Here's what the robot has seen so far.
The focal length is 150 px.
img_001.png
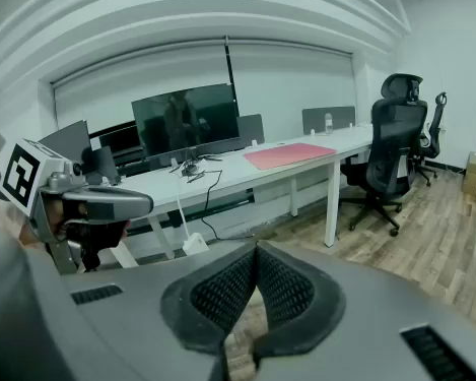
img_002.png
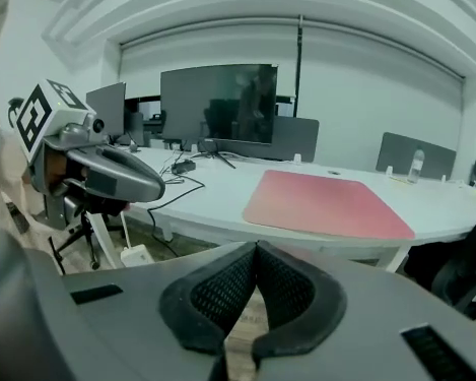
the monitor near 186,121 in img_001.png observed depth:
0.858 metres.
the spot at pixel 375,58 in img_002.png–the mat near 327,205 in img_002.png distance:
1.245 metres.
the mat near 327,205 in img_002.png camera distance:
0.401 metres.
